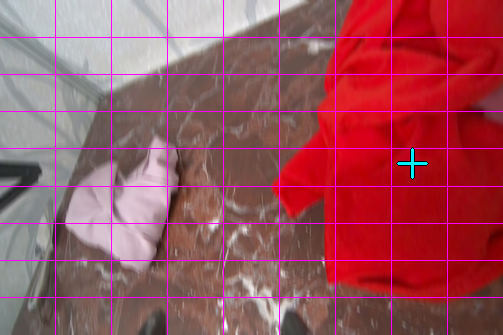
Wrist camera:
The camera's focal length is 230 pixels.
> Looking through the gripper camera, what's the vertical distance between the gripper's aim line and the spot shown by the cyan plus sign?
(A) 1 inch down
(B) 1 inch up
B
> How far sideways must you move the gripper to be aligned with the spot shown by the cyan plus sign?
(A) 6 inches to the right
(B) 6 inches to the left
A
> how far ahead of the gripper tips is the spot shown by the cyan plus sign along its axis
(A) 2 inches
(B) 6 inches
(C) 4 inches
C
